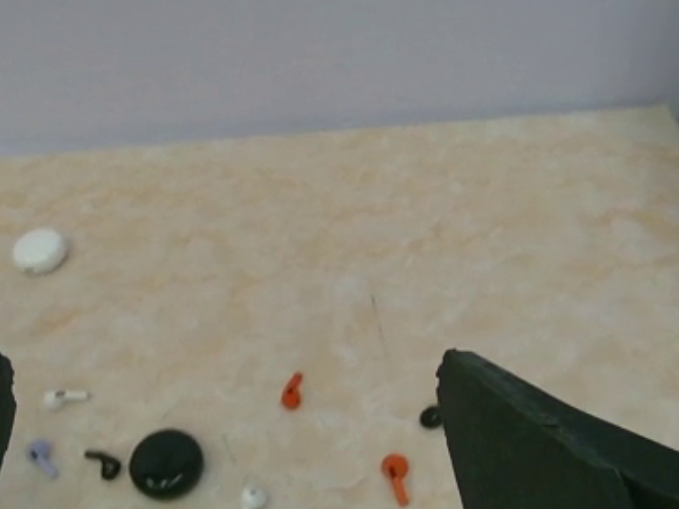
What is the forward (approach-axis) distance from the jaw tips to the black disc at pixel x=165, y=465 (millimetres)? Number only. 116
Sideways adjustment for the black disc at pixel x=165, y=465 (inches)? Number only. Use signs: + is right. -1.9
